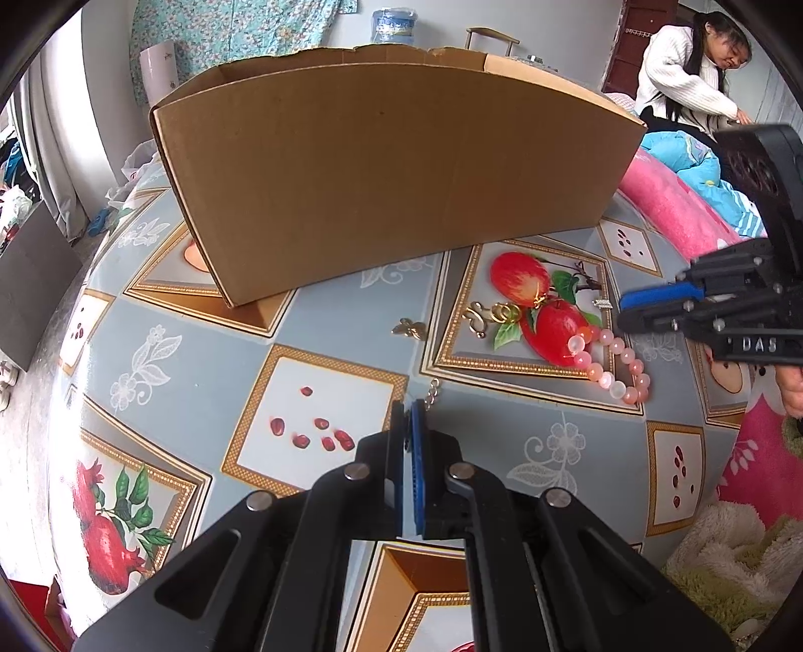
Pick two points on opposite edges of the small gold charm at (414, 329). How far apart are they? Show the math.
Physical span ≈ 1.6 cm
Opposite edges: (396, 325), (426, 332)
Apparent span = sqrt((426 - 396)^2 + (332 - 325)^2) = 31 px
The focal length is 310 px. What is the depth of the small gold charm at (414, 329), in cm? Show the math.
Depth = focal length * physical span / apparent span = 310 * 1.6 / 31 = 16.0 cm
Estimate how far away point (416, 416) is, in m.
0.11
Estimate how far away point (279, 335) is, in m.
0.15
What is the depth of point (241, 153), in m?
0.09
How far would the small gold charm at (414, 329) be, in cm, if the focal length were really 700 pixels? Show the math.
Depth = focal length * physical span / apparent span = 700 * 1.6 / 31 = 36.1 cm
